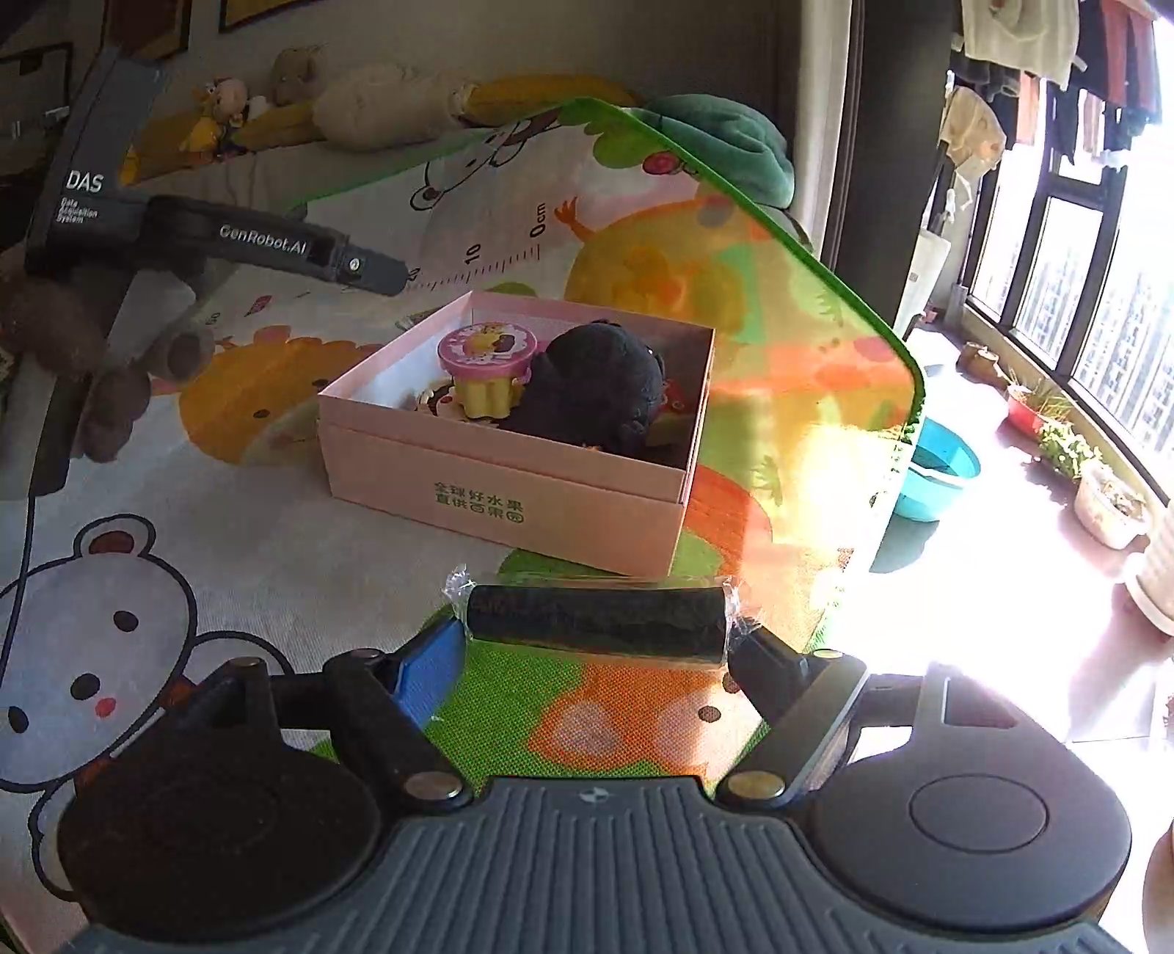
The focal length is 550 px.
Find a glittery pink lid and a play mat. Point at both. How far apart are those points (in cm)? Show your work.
Glittery pink lid: at (489, 360), depth ≈ 28.5 cm
Play mat: at (221, 529), depth ≈ 26.9 cm
Offset in the image plane ≈ 18.8 cm
Depth offset = 28.5 - 26.9 = 1.6 cm
Distance = sqrt(offset in the image plane^2 + depth offset^2) = sqrt(18.8^2 + 1.6^2) = 18.9 cm
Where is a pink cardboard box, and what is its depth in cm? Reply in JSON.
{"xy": [514, 478], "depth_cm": 25.3}
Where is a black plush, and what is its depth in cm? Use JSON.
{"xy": [595, 390], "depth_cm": 26.8}
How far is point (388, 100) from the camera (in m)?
0.922
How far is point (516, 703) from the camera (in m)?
0.212
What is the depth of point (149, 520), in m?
0.265
